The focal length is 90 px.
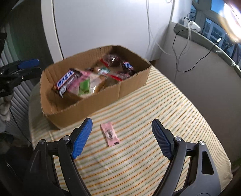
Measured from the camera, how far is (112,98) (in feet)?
0.638

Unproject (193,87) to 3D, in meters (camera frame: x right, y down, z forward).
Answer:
(0.466, -0.049, 0.468)

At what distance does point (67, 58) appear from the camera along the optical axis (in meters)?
0.226

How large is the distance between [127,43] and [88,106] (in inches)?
15.00

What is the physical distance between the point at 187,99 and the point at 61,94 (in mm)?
331

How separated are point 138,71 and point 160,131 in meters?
0.210

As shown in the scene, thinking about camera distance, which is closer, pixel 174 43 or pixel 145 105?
pixel 145 105

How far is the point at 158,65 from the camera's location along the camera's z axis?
66.1 centimetres

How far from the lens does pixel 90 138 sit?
16.0 centimetres

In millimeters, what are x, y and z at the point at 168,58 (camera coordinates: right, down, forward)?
(331, -262, 557)

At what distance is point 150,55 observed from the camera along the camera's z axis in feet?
1.845

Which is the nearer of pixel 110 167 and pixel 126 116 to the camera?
pixel 110 167

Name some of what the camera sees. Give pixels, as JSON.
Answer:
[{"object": "striped cloth", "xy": [150, 120]}]

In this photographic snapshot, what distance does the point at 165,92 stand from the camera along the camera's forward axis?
24.4cm

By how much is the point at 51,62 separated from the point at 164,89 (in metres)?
0.423

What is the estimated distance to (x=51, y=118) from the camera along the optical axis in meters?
0.121

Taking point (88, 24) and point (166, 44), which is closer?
point (88, 24)

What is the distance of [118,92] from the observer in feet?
0.637
